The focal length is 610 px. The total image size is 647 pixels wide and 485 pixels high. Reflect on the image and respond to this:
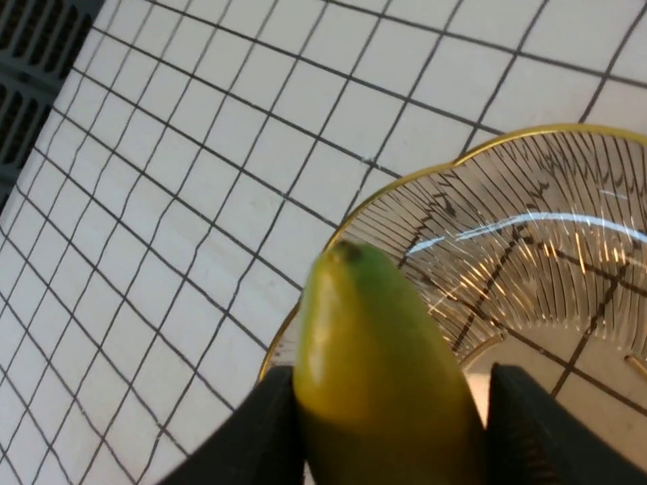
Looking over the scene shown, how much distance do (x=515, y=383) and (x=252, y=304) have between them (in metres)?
0.283

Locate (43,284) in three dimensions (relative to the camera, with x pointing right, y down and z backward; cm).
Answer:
(-22.9, 3.5, -52.6)

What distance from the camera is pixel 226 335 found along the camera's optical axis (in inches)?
14.98

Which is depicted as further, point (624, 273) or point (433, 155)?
point (433, 155)

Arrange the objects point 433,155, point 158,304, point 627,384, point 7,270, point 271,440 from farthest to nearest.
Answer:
point 7,270
point 158,304
point 433,155
point 627,384
point 271,440

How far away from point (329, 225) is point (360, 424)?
0.854 ft

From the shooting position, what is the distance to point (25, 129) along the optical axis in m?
0.660

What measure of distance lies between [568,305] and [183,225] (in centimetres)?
27.8

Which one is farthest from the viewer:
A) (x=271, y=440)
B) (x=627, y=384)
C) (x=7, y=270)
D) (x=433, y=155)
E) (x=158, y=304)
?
(x=7, y=270)

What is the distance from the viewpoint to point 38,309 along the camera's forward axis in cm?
51.9

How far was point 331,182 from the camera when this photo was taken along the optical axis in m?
0.362

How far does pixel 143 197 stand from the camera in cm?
47.7

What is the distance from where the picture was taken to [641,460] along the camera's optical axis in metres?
0.215

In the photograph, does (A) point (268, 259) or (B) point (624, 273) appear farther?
(A) point (268, 259)

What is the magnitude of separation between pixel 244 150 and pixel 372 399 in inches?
13.44

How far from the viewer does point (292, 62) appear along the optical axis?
41.6cm

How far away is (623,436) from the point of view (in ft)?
0.728

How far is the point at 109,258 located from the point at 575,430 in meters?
0.444

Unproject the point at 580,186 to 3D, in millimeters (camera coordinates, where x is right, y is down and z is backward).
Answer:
(105, -23, -244)

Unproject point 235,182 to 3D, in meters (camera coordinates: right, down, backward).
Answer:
(-0.059, -0.040, -0.417)

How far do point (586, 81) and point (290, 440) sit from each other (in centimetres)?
24.0

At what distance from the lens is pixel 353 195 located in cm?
34.8

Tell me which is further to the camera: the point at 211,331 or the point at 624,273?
the point at 211,331
